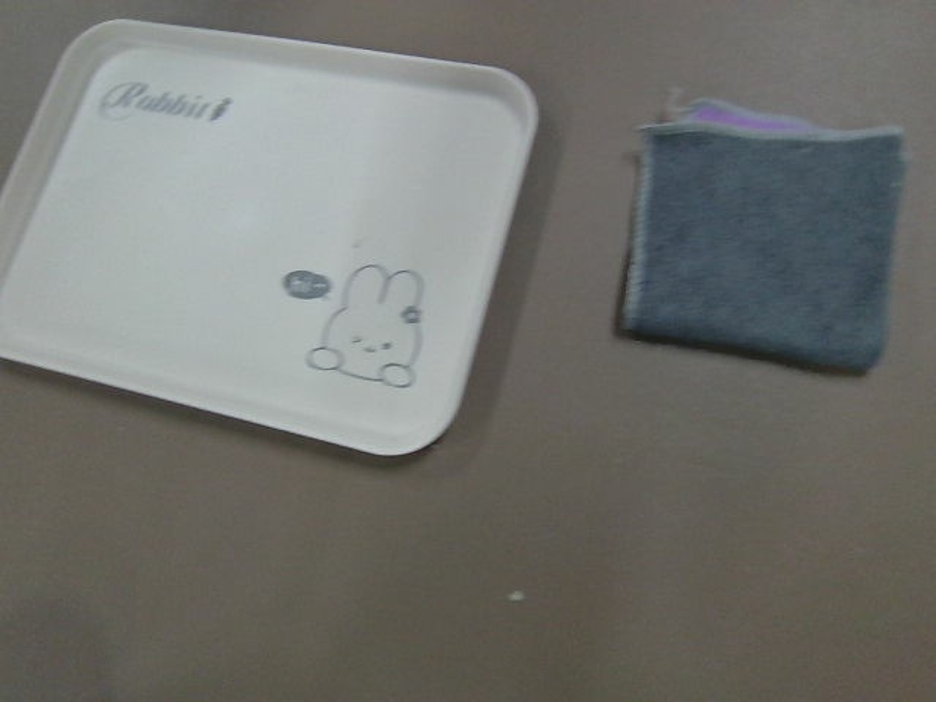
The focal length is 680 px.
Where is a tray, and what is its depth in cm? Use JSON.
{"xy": [220, 190], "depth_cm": 39.9}
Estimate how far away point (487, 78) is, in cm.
38.3
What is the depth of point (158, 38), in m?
0.427
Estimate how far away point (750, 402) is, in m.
0.328
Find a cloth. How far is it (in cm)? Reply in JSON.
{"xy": [761, 249], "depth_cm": 33.6}
